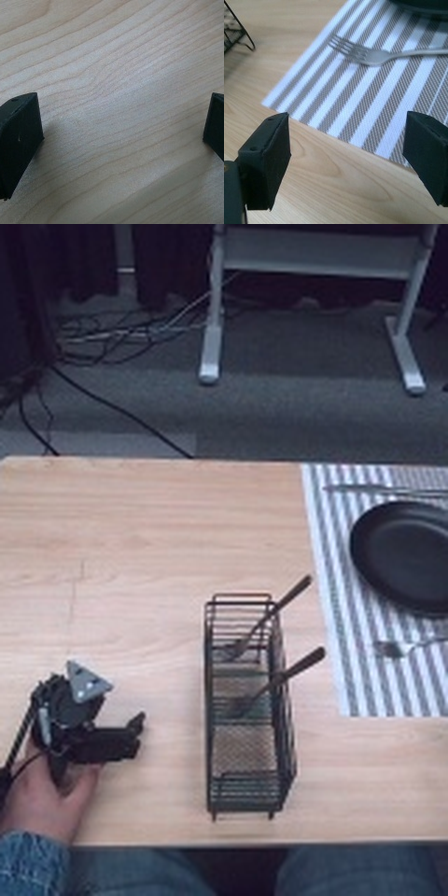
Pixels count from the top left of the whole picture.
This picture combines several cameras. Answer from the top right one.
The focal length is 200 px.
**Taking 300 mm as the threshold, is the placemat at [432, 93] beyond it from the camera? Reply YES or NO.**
NO.

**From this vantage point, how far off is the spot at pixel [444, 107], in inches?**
About 6.1 in.

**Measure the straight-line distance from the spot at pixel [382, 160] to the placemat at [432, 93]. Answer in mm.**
My estimate is 69 mm.

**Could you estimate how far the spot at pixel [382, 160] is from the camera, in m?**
It's roughly 0.147 m from the lens.

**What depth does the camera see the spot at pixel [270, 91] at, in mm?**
That's 230 mm.

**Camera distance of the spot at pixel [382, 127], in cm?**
Around 16.2 cm.

